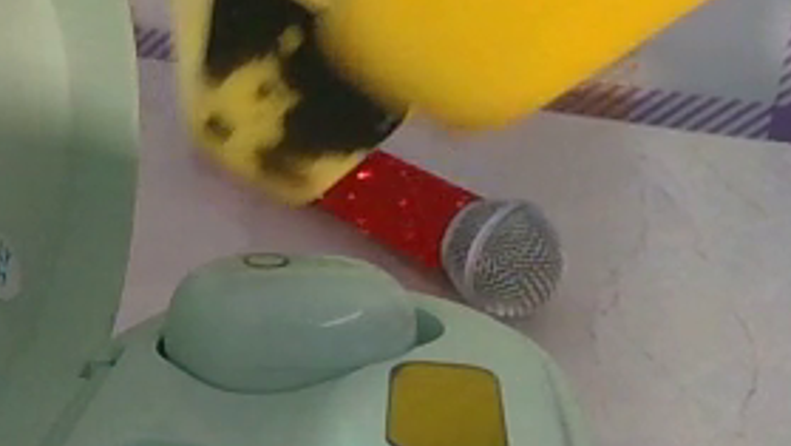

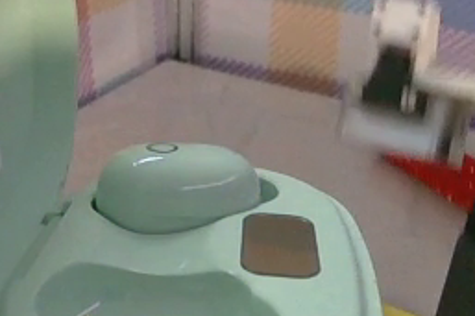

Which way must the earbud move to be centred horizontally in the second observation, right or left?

right

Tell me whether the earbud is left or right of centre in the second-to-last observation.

left

